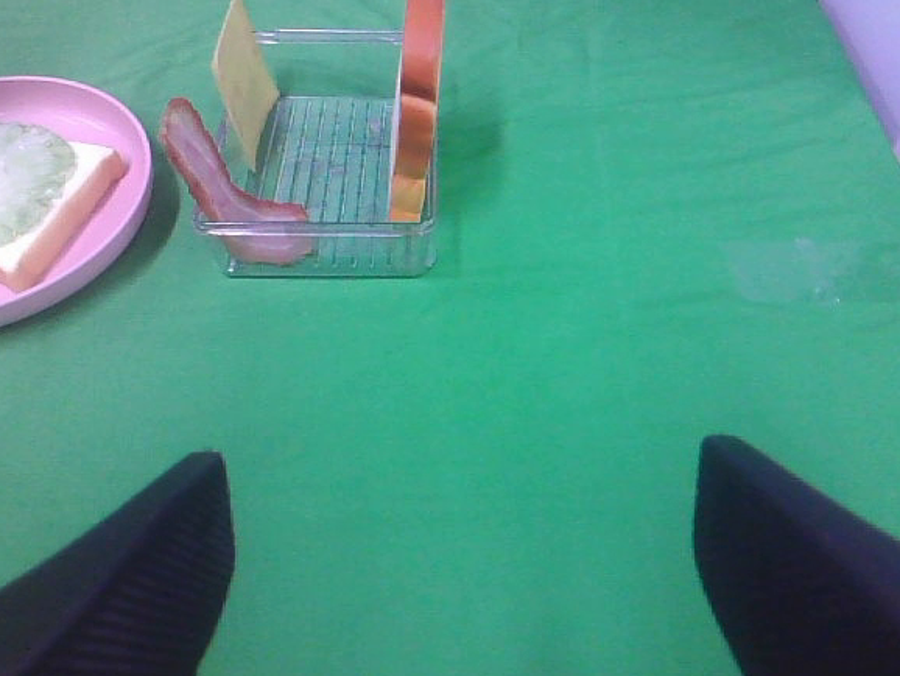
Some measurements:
Measuring the bacon strip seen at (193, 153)'s sideways offset from the gripper along the camera's right-to-left axis, is it negative or positive?
Options: positive | negative
Answer: positive
The bacon strip sits toward which compass direction, east or west, if this photo was taken with the camera level and looking south?
Options: west | east
Answer: east
